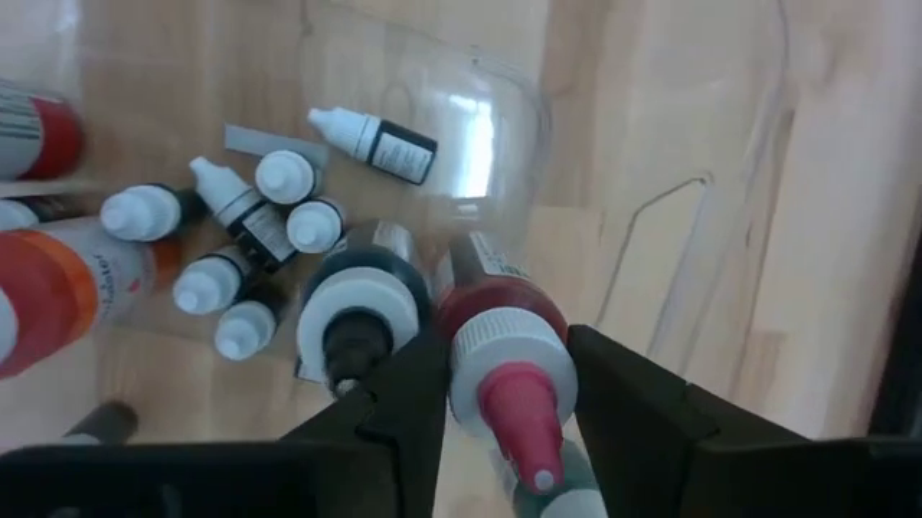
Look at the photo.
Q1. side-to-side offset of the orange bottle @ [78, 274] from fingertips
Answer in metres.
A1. 0.111 metres to the left.

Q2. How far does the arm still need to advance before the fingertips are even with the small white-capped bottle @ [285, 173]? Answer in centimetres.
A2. 5.4 centimetres.

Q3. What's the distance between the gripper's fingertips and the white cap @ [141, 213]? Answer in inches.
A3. 4.7 inches.

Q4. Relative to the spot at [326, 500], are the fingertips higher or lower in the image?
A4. Higher.

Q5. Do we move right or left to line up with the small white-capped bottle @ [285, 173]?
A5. Left.

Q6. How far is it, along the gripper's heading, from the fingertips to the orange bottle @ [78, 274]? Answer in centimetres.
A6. 1.6 centimetres.

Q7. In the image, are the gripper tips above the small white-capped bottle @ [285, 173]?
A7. No.

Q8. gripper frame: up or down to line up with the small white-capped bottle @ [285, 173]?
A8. Up.

